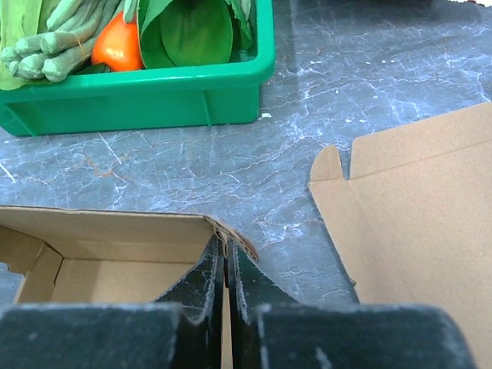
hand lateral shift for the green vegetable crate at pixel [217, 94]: Left 5mm
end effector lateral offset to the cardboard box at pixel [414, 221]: Right 119mm
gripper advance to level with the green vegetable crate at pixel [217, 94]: 126mm
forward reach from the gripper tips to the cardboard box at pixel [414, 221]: 42mm
